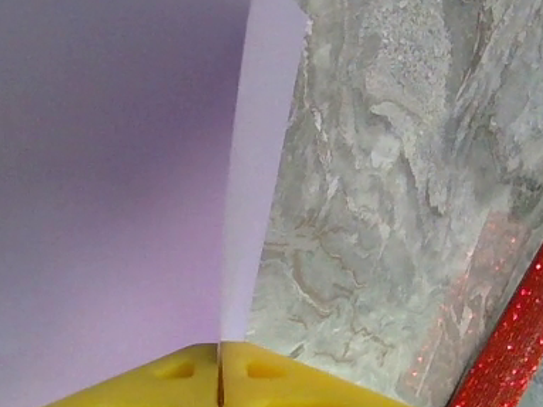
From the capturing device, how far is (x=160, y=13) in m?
0.12

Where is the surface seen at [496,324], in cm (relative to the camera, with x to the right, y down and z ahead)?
(18.8, 10.1, 49.9)

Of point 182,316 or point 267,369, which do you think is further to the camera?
point 182,316

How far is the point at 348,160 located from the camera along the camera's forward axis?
212 millimetres

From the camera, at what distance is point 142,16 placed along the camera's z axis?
0.384 ft

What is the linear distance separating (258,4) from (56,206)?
0.07 m

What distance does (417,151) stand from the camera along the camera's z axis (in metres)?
0.26

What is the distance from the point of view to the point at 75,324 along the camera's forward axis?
0.13m

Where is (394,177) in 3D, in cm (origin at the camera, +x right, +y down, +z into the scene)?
(5.3, -1.1, 25.0)

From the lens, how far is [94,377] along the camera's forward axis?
0.14 m

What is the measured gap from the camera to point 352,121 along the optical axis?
0.672ft

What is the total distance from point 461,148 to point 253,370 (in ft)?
0.81

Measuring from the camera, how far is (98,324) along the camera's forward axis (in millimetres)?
136

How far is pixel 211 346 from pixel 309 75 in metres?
0.11

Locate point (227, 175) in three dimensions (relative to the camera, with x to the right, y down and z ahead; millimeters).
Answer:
(-12, -8, 150)

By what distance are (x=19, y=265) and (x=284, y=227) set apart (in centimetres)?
9.8

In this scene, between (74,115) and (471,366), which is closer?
(74,115)

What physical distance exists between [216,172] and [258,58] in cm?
3.3

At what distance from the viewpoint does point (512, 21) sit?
0.30 m

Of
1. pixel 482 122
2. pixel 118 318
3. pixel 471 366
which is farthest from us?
pixel 471 366

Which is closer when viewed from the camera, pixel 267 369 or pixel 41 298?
pixel 267 369

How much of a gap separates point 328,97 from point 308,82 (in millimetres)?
14

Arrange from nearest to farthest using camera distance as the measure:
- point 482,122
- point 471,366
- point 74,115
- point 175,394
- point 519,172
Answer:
point 175,394
point 74,115
point 482,122
point 519,172
point 471,366
